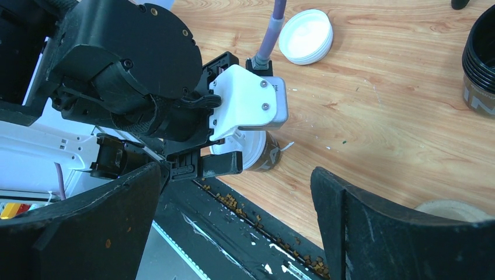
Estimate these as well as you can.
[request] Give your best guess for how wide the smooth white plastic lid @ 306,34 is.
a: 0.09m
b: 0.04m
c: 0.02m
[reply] a: 0.09m
